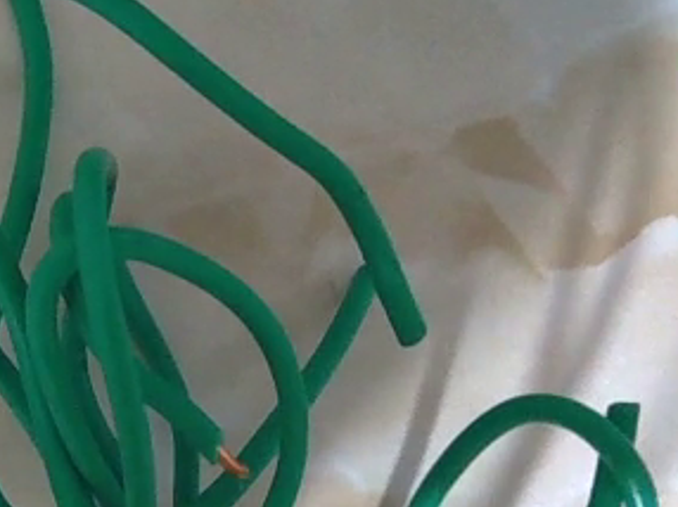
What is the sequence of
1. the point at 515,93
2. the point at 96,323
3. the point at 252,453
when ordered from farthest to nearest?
the point at 515,93, the point at 252,453, the point at 96,323

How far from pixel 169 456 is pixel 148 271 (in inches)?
0.81

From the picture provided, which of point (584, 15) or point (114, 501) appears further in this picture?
point (584, 15)

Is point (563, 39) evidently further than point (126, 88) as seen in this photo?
Yes

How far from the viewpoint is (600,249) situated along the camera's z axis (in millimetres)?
125

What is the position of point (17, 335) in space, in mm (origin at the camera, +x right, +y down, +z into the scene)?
(-29, 7, 82)

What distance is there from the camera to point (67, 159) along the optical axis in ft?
0.331

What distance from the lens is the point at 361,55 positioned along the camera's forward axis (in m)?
0.115

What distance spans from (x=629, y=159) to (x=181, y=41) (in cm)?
5.9

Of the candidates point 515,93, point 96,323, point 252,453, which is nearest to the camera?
point 96,323

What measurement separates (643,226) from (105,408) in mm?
72

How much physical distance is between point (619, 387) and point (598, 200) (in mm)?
24

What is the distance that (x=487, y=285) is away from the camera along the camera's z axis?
0.388ft

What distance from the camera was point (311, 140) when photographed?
0.365 feet

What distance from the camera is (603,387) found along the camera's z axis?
123mm

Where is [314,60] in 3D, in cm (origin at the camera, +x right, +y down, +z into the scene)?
(-0.3, -2.2, 11.3)

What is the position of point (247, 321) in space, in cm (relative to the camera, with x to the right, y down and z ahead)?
(-1.0, 0.7, 10.3)

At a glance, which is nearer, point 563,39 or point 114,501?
point 114,501

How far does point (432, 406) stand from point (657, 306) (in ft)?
0.110

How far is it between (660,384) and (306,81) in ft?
0.194

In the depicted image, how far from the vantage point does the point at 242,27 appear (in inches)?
4.34

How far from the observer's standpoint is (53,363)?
0.253ft

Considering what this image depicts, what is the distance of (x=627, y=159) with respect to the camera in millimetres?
127
